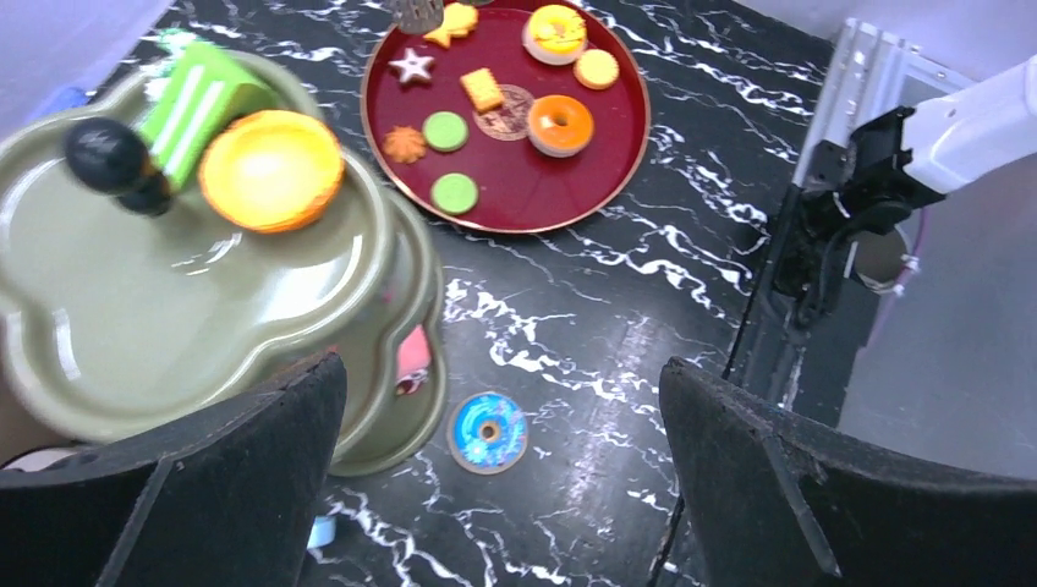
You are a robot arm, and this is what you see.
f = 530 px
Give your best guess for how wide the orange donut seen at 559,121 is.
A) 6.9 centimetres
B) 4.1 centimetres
A) 6.9 centimetres
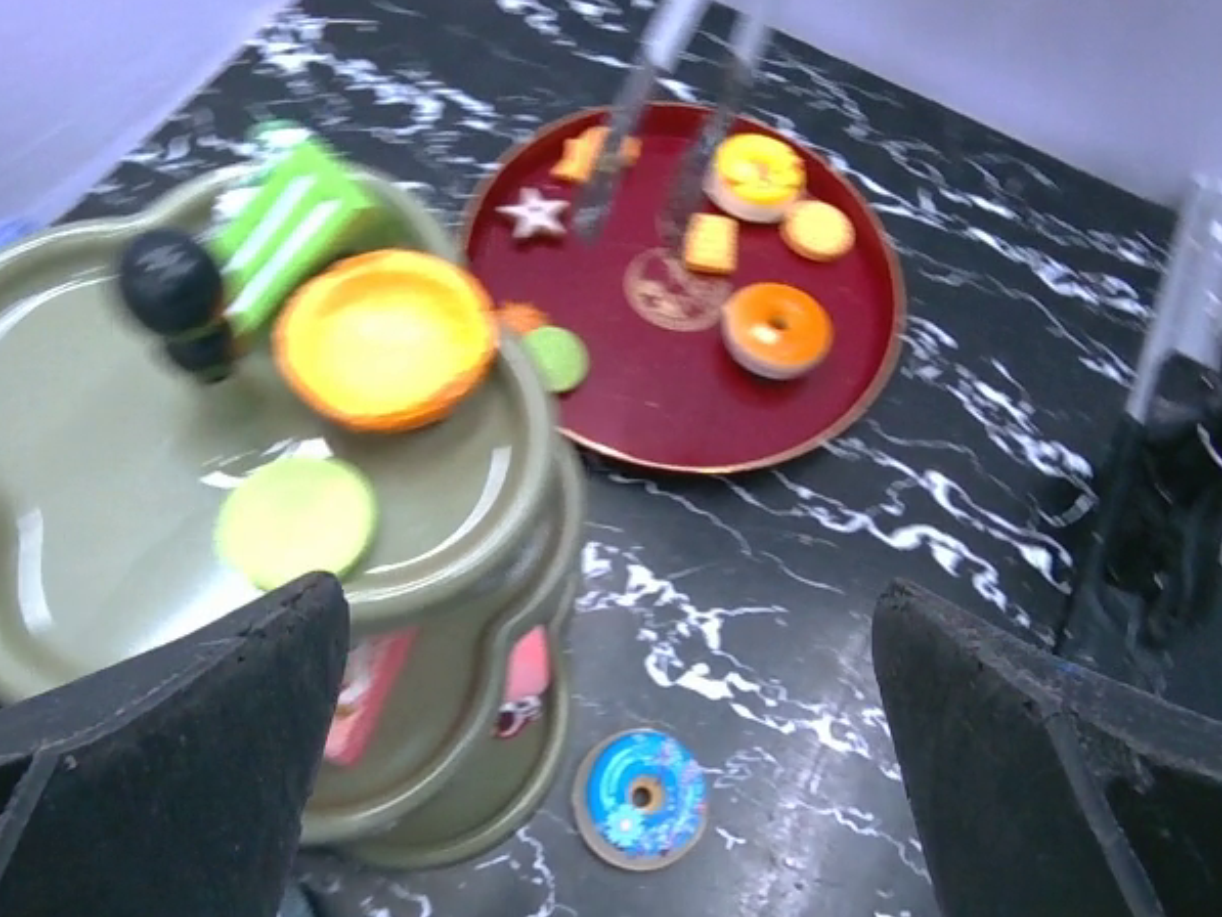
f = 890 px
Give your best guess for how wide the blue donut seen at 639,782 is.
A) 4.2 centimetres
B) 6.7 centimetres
B) 6.7 centimetres
